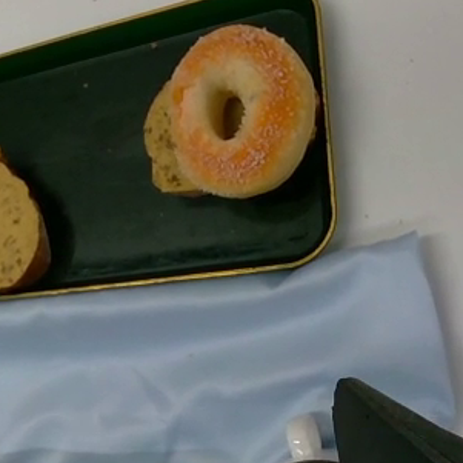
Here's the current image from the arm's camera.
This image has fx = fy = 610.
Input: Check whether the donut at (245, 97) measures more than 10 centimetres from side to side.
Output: No.
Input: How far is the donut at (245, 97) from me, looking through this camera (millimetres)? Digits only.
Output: 327
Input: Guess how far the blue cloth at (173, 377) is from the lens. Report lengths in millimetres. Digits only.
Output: 389
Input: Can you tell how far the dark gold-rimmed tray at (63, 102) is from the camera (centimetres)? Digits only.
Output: 44
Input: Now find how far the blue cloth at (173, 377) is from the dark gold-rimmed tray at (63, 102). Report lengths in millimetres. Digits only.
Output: 215
